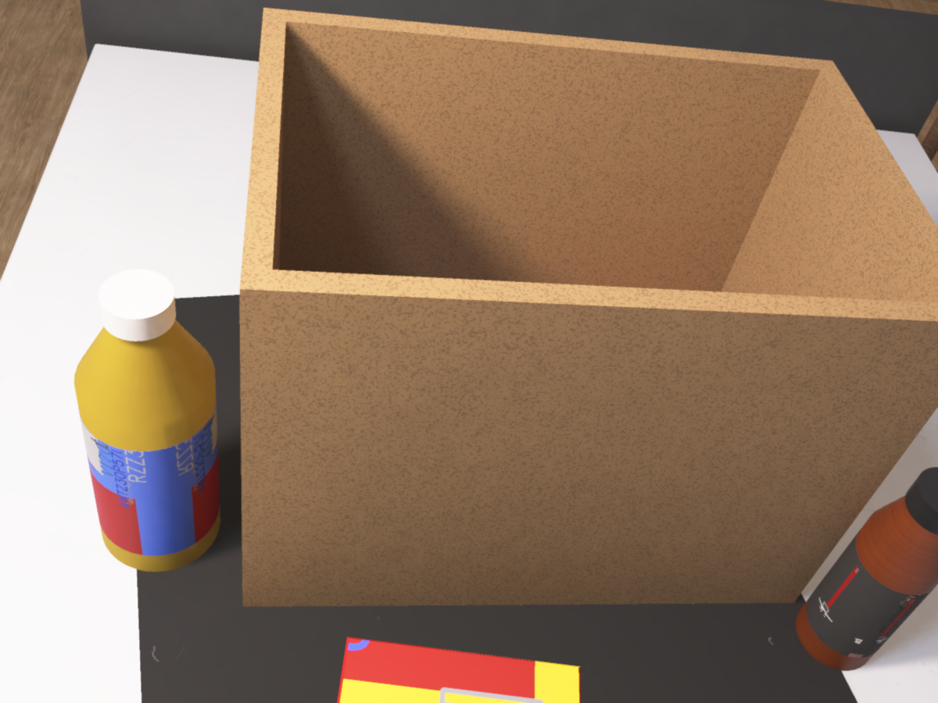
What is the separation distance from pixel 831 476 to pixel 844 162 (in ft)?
0.52

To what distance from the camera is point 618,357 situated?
40.7 centimetres

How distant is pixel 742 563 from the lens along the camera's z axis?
53.4 cm

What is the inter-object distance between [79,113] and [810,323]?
1.960ft

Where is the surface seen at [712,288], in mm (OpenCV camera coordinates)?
(155, -40, 652)

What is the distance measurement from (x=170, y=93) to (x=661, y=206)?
43.0cm

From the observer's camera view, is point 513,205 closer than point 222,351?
Yes

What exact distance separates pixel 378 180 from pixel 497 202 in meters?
0.07

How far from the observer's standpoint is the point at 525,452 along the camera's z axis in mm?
447

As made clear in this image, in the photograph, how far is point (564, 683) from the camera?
0.32m

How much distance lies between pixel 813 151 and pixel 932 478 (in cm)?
18.3

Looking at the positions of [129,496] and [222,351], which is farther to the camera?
[222,351]

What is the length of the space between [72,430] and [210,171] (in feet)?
0.83

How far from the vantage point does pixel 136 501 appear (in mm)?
480

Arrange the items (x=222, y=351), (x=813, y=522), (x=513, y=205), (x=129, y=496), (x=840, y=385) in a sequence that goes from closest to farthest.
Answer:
(x=840, y=385) → (x=129, y=496) → (x=813, y=522) → (x=513, y=205) → (x=222, y=351)

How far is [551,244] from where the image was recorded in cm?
61.2

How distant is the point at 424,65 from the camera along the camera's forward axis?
0.52 meters

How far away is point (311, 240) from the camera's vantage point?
0.59 meters

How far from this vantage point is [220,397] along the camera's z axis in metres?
0.61

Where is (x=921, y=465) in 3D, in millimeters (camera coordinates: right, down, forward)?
(292, 73, 660)

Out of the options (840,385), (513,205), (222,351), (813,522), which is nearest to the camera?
(840,385)

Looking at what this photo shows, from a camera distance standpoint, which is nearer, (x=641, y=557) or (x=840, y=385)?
(x=840, y=385)

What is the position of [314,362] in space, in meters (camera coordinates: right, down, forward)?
(-0.059, 0.004, 0.393)
